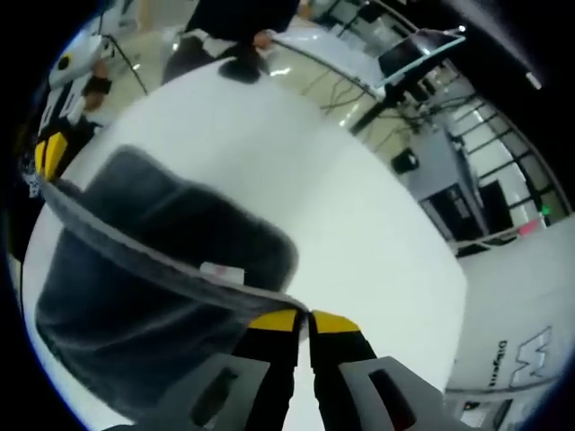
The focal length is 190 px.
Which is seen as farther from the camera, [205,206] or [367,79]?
[367,79]

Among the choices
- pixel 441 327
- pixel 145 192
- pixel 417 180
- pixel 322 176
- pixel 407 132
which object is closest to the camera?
pixel 145 192

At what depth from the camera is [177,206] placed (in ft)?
0.640

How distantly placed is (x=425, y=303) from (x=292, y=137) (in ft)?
1.599

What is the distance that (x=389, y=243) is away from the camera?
0.359 m

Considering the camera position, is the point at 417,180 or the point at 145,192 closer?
the point at 145,192

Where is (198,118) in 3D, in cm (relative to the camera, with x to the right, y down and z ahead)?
(-16.4, -17.4, 24.9)

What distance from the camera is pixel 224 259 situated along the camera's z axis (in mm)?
208

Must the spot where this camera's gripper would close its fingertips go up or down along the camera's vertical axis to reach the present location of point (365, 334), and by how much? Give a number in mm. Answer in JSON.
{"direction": "down", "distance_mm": 130}

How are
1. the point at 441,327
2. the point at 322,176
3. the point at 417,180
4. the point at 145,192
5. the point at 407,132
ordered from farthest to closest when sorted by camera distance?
the point at 407,132 > the point at 417,180 > the point at 441,327 > the point at 322,176 > the point at 145,192

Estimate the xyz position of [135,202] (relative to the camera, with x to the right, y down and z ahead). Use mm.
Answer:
(-194, -26, 167)

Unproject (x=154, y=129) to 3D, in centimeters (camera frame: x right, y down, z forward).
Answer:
(-22.3, -14.6, 20.8)

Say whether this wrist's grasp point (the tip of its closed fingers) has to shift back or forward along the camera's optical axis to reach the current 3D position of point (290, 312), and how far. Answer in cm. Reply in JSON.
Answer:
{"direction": "back", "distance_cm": 2.2}

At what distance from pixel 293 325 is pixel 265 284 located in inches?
5.53

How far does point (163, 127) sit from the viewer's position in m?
0.216

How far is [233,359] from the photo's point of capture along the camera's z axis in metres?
0.056

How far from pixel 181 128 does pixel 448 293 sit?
0.809 metres

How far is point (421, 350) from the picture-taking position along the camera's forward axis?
326 mm

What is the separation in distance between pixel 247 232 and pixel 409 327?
386 mm

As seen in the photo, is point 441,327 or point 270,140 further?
point 441,327

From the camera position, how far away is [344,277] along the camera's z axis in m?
0.283

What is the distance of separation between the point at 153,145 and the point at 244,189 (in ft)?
0.534

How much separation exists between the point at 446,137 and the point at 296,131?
7.789ft

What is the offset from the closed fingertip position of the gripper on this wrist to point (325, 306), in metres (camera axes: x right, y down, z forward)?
(0.028, 0.063, 0.126)

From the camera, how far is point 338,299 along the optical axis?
0.873 ft

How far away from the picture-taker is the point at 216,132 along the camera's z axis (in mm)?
257

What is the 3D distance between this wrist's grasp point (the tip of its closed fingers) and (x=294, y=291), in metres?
0.118
